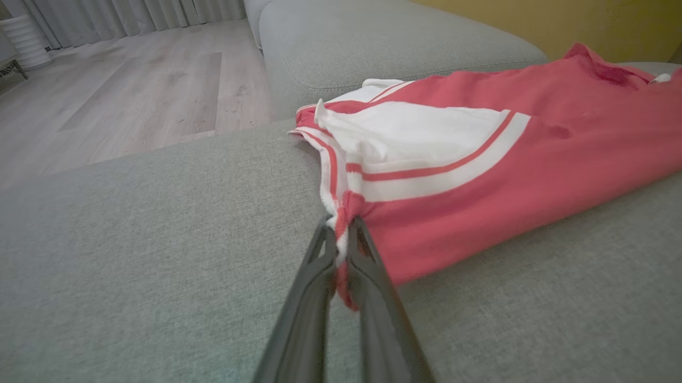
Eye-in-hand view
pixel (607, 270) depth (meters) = 0.118
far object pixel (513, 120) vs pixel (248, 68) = pixel (248, 68)
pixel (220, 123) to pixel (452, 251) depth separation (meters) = 0.942
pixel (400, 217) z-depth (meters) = 0.118
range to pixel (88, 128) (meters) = 1.096
